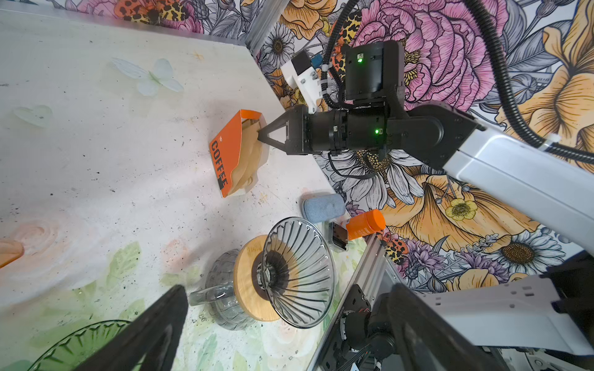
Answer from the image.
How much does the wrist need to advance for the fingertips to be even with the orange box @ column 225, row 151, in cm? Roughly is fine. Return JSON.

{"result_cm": 31}

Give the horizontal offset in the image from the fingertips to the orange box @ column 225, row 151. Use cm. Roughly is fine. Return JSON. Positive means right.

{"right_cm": -11}

